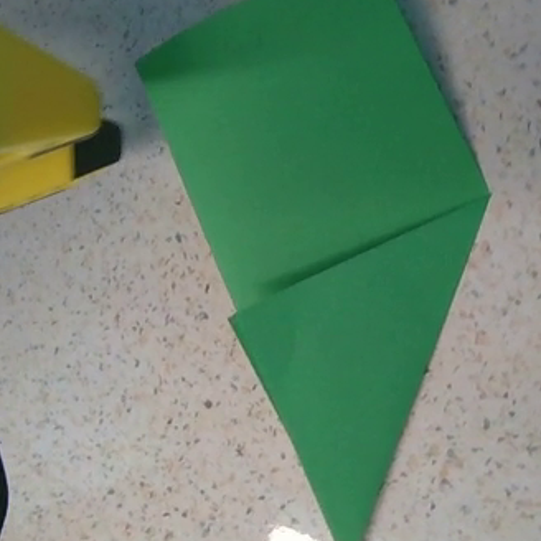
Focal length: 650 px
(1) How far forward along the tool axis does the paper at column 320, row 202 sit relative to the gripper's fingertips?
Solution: Around 14.3 centimetres forward.
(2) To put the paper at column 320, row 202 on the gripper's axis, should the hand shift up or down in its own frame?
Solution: Go down.
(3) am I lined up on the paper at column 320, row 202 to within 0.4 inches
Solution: no
